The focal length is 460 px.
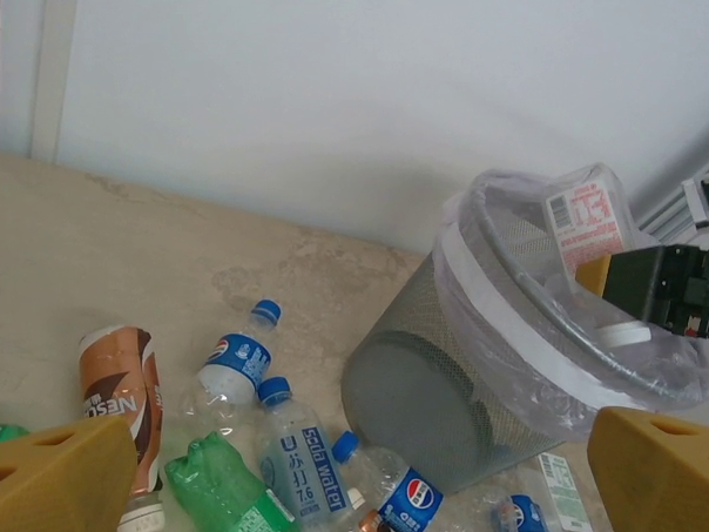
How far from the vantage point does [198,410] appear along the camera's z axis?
15.63 inches

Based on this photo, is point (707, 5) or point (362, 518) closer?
point (362, 518)

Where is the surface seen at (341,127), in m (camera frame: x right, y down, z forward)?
(-0.019, -0.192, 0.633)

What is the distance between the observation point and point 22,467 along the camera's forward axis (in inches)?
2.77

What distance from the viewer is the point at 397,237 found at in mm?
818

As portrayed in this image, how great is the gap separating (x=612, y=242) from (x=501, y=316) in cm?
13.1

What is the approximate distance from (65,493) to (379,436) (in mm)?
434

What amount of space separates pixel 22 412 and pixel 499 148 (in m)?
0.681

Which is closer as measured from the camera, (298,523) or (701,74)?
(298,523)

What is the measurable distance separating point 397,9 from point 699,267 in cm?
41.5

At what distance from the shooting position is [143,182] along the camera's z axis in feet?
2.067

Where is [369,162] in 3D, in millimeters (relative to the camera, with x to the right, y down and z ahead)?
(22, -155, 688)

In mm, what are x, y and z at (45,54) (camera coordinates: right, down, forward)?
(-335, -229, 488)

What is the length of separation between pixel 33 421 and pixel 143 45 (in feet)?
1.307

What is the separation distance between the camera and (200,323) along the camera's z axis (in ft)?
1.664

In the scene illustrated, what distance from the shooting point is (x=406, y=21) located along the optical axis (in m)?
0.544

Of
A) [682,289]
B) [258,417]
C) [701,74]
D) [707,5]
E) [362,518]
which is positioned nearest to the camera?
[682,289]

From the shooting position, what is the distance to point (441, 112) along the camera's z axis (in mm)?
648

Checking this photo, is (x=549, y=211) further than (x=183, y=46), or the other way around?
(x=183, y=46)

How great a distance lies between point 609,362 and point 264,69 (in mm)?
482

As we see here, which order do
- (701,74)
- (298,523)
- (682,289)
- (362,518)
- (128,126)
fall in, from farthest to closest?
(701,74)
(128,126)
(362,518)
(298,523)
(682,289)

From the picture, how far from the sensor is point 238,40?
1.714 ft

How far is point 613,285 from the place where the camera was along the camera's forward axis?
36.5 centimetres
